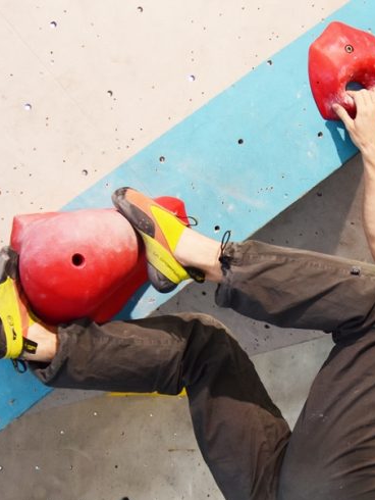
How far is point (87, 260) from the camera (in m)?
1.329
